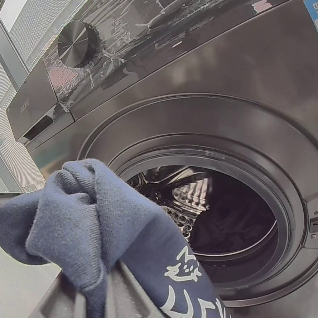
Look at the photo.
Give me the range from the camera to the spot at pixel (67, 119). -> 258 millimeters
How far does the spot at pixel (62, 45) lie from the point of view of this shot? -> 188 millimeters
For this image, determine the depth of the spot at pixel (151, 150). -> 253 millimeters
Which has the larger depth value, the spot at pixel (111, 74) or the spot at pixel (156, 161)? -> the spot at pixel (156, 161)
Depth estimate for the spot at pixel (192, 203), please. -> 620 millimeters
Measure how far the spot at pixel (132, 4) and the spot at pixel (192, 203) are from each other. -> 567 millimeters
Give me the depth of the spot at pixel (132, 4). -> 154 millimeters
